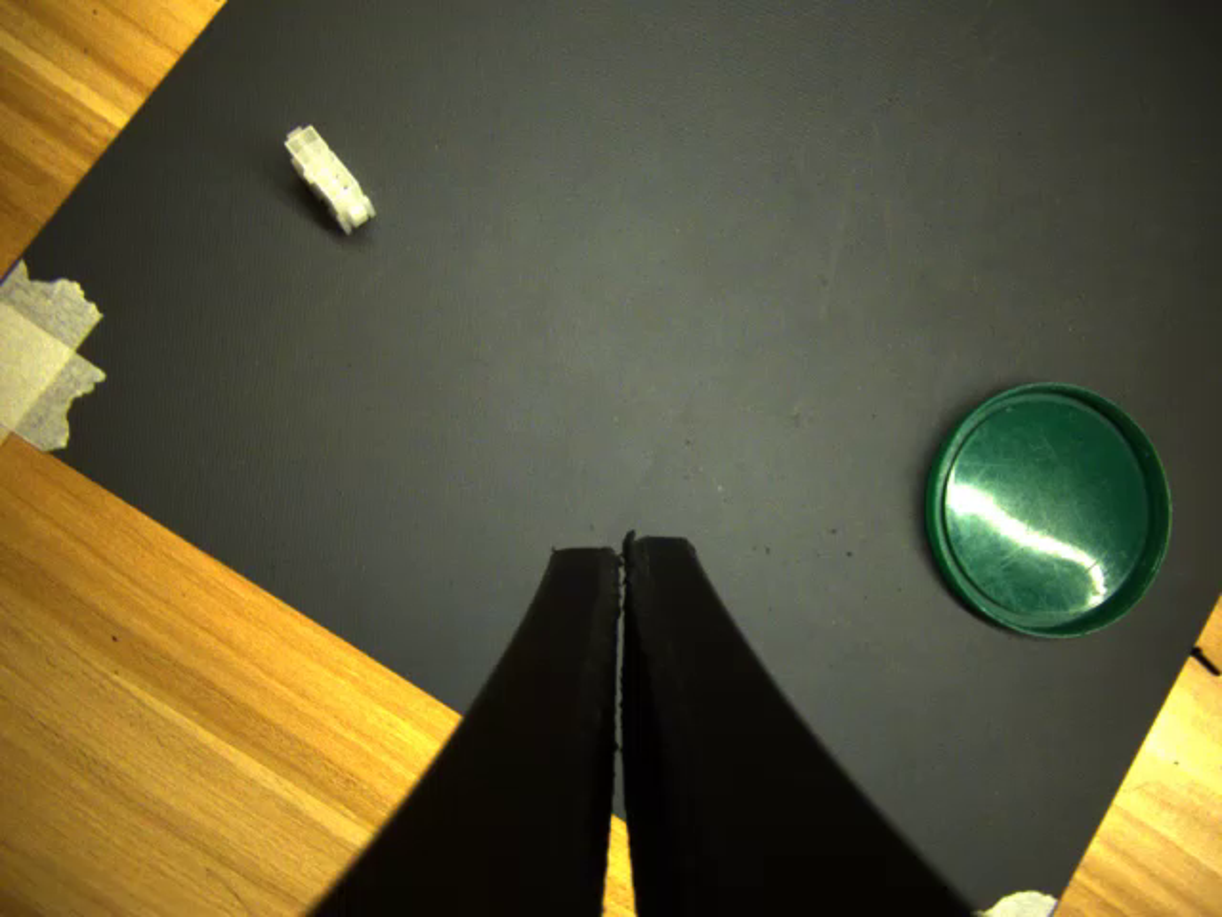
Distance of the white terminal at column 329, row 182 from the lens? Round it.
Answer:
I'd estimate 34 centimetres.
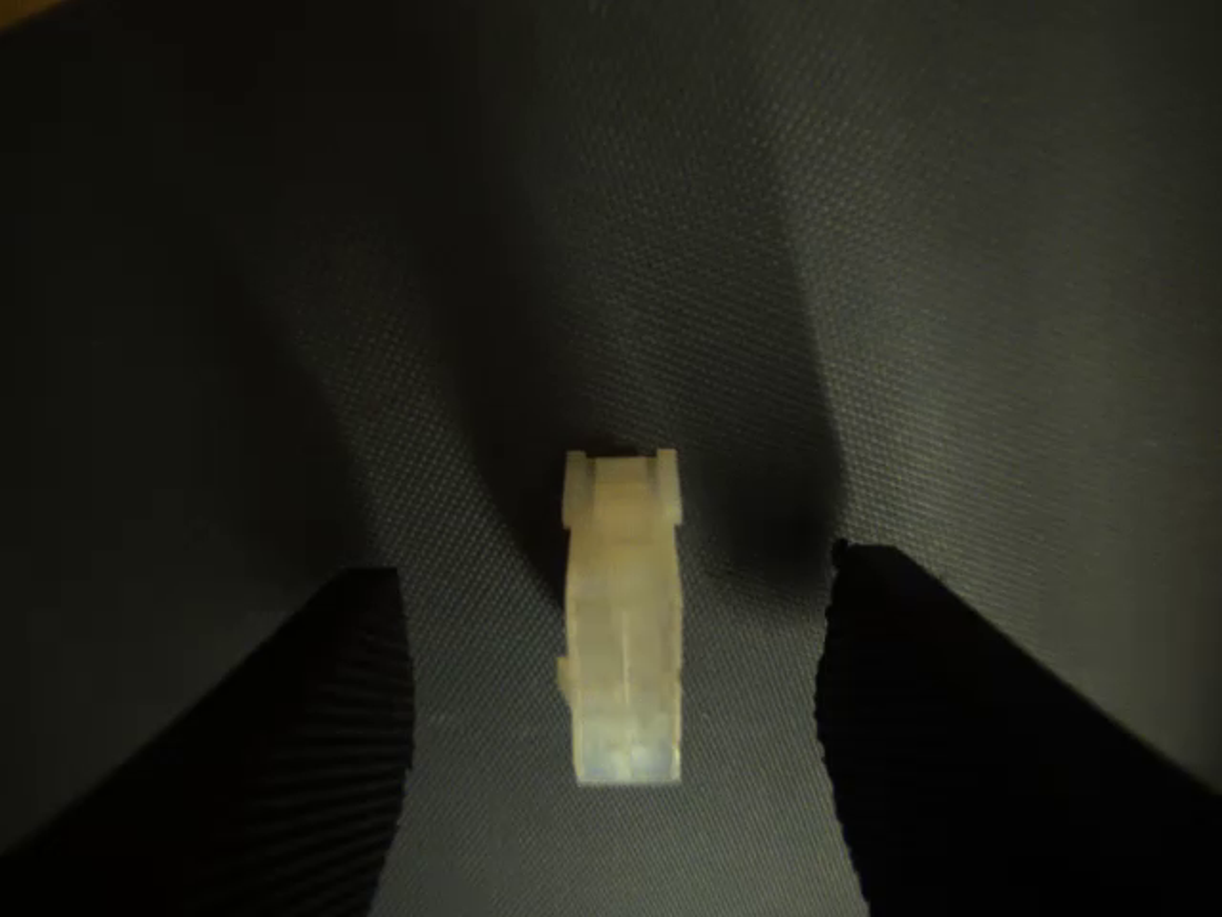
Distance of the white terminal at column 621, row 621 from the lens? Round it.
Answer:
I'd estimate 12 centimetres.
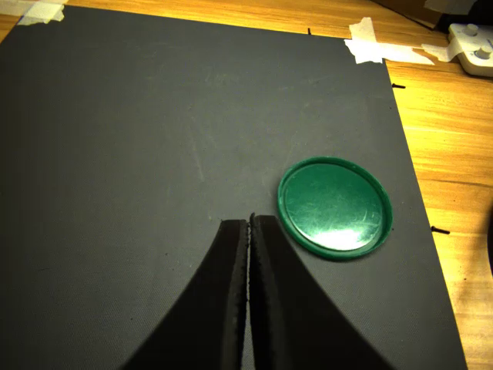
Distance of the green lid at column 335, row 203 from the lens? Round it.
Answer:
I'd estimate 30 centimetres.
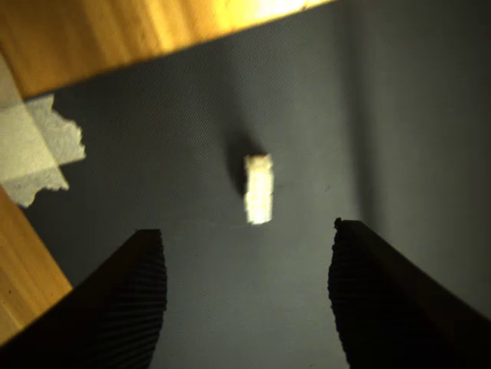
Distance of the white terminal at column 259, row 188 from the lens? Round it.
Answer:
I'd estimate 24 centimetres.
